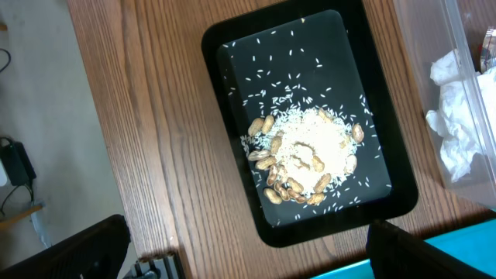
In the gripper's camera frame, the direction toward the black tray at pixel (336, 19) is up.
The left/right displacement of the black tray relative to the tool tip is 111 mm right.
To be level with the black tray, the gripper must still advance 279 mm.
